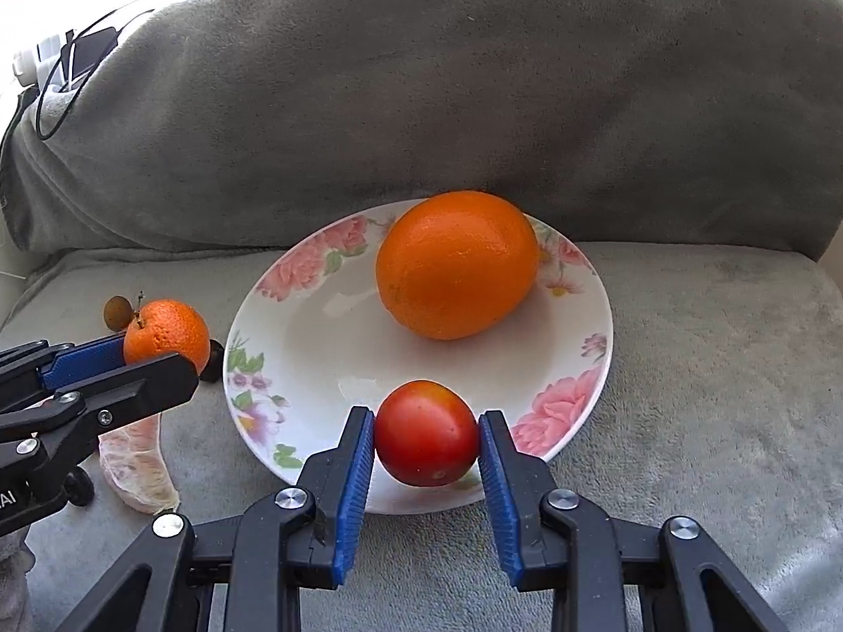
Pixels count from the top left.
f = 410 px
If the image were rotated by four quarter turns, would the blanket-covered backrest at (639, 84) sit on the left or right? right
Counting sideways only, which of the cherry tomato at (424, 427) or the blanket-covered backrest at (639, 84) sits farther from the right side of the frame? the cherry tomato
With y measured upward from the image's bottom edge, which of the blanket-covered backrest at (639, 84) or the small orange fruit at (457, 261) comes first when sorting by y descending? the blanket-covered backrest
